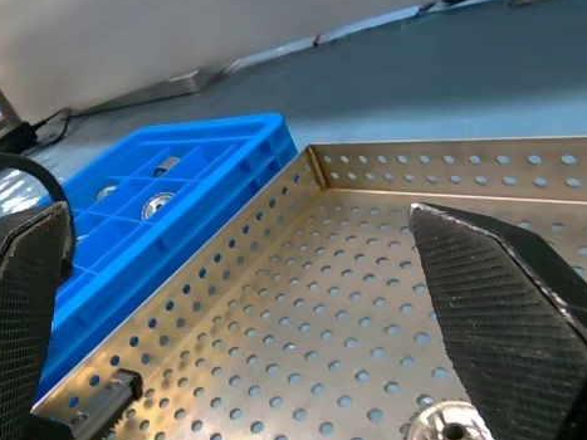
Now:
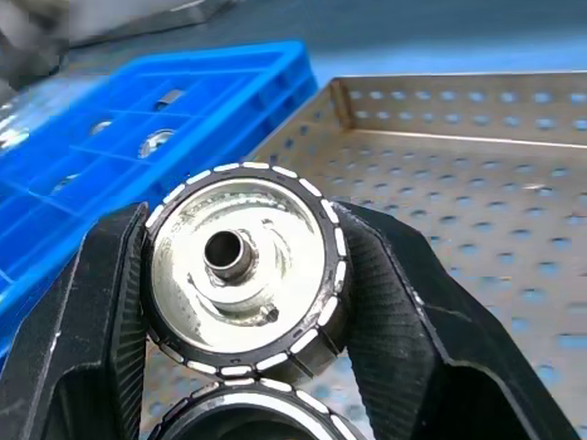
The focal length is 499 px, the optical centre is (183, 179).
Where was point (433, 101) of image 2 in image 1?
[391, 163]
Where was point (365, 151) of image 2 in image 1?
[338, 207]
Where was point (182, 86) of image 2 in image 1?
[179, 153]
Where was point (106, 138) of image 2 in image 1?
[111, 202]
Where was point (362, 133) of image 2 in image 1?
[336, 192]
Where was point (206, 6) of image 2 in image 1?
[200, 78]
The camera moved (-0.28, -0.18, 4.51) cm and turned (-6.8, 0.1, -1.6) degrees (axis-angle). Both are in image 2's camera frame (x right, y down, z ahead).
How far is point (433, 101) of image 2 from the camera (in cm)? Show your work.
Same point in image 1: (391, 163)
Lens distortion: small
With the camera's turn undone = (391, 163) rotated by (6.8, -0.1, 1.6) degrees = (393, 109)
Shift in x = 393 - 433 = -40 px
Pixels from centre = 393 - 183 = 210 px
Depth = (focal length · move right - pixels from centre · move ahead) / shift = (499 · (-0.28) - 210 · 4.51) / (-40) = (-139.72 - 947.1) / (-40) = -1086.82 / (-40) = 27.2 cm
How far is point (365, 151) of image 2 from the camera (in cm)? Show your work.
Same point in image 1: (338, 207)
Lens distortion: small
With the camera's turn undone = (338, 207) rotated by (6.8, -0.1, 1.6) degrees = (337, 152)
Shift in x = 337 - 365 = -28 px
Pixels from centre = 337 - 183 = 154 px
Depth = (focal length · move right - pixels from centre · move ahead) / shift = (499 · (-0.28) - 154 · 4.51) / (-28) = (-139.72 - 694.54) / (-28) = -834.26 / (-28) = 29.8 cm
